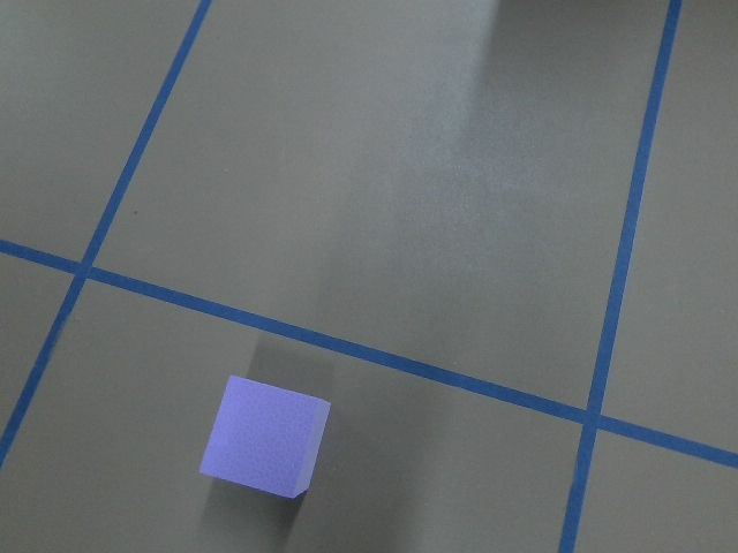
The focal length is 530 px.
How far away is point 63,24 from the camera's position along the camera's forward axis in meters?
0.48

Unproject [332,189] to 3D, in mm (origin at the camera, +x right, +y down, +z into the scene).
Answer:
(-30, -69, 431)

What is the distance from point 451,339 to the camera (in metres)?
0.40

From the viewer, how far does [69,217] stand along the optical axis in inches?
17.00

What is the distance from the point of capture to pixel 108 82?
0.46 metres

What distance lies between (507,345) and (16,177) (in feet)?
1.38

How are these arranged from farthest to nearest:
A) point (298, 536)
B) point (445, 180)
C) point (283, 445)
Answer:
point (445, 180)
point (298, 536)
point (283, 445)

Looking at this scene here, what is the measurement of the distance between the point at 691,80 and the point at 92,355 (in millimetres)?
532

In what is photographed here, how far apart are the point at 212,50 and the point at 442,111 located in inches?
8.22

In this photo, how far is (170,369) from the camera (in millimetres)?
399

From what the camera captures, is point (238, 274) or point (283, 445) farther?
point (238, 274)

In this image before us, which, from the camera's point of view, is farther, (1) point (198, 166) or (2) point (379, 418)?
(1) point (198, 166)

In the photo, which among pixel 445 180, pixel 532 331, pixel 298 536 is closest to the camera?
pixel 298 536

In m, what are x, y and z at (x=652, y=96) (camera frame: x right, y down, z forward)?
(0.236, -0.149, 0.442)

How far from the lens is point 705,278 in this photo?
0.40m

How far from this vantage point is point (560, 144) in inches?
17.08

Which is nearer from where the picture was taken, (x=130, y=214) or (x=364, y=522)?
(x=364, y=522)

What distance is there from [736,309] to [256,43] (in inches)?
17.48

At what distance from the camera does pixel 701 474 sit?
0.37 m

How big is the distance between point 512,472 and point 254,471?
0.18 meters

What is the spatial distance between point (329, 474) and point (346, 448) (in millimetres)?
21

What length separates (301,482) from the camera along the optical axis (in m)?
0.33

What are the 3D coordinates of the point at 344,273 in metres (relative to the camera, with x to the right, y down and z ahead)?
(-0.019, -0.001, 0.413)
